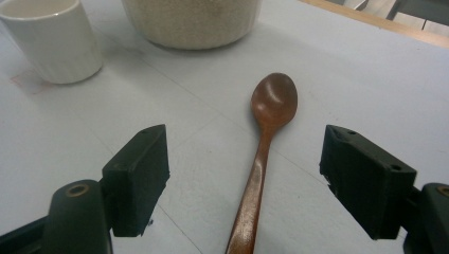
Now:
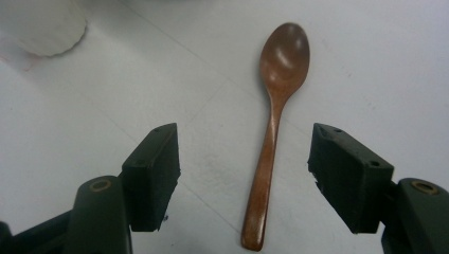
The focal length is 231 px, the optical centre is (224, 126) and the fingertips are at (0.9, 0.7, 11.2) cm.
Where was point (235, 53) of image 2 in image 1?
[229, 95]
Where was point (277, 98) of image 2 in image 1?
[267, 128]
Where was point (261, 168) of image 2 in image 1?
[249, 191]
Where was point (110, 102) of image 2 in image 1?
[103, 123]
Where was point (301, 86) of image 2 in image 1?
[290, 121]
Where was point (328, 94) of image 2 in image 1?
[318, 133]
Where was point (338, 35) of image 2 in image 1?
[322, 89]
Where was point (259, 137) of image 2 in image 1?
[248, 164]
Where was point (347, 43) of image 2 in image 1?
[332, 96]
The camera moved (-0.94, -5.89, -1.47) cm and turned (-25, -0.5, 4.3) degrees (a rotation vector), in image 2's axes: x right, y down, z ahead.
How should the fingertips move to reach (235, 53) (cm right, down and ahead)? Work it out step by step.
Match in image 1: (229, 95)
Lens distortion: small
Corrected for the turn = (229, 95) rotated by (25, 0.5, -4.3) degrees = (225, -22)
Parallax in y = -22 − 53 = -75 px
Pixels from centre = -22 − 126 = -148 px
Depth = (focal length × move down − pixels from centre × move ahead) ÷ parallax = (231 × (-5.89) − (-148) × (-1.47)) ÷ (-75) = (-1360.59 − 217.56) ÷ (-75) = -1578.15 ÷ (-75) = 21.0 cm
Right of the camera = (x − centre x) × depth ÷ focal length = (235 − 224) × 21.0 ÷ 231 = 1.0 cm
Down from the camera = (y − centre y) × depth ÷ focal length = (53 − 126) × 21.0 ÷ 231 = -6.6 cm
Offset = (right, down, depth) − fingertips = (1.0, -6.6, 21.0) − (0.9, 0.7, 11.2) = (0.1, -7.3, 9.8) cm
Between the fingers? no
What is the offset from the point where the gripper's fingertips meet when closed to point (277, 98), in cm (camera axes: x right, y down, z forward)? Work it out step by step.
Match in image 1: (267, 128)
Lens distortion: small
Corrected for the turn = (267, 128) rotated by (25, 0.5, -4.3) degrees = (270, 17)
Parallax in y = 17 − 98 = -81 px
Pixels from centre = 17 − 126 = -109 px
Depth = (focal length × move down − pixels from centre × move ahead) ÷ parallax = (231 × (-5.89) − (-109) × (-1.47)) ÷ (-81) = (-1360.59 − 160.23) ÷ (-81) = -1520.82 ÷ (-81) = 18.8 cm
Right of the camera = (x − centre x) × depth ÷ focal length = (277 − 224) × 18.8 ÷ 231 = 4.3 cm
Down from the camera = (y − centre y) × depth ÷ focal length = (98 − 126) × 18.8 ÷ 231 = -2.3 cm
Offset = (right, down, depth) − fingertips = (4.3, -2.3, 18.8) − (0.9, 0.7, 11.2) = (3.4, -3.0, 7.6) cm
Between the fingers? no
